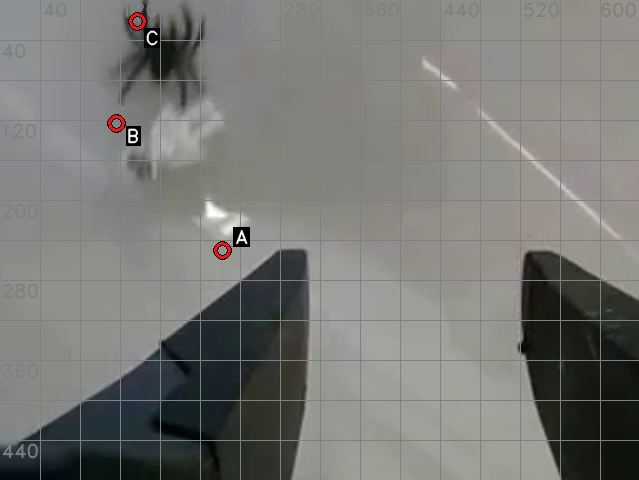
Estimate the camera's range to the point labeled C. I'd estimate 23.2 cm.
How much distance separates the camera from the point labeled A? Somewhere near 24.7 cm.
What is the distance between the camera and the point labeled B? The camera is 23.7 cm from the point labeled B.
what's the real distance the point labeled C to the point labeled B Roughly 3.2 cm in a straight line.
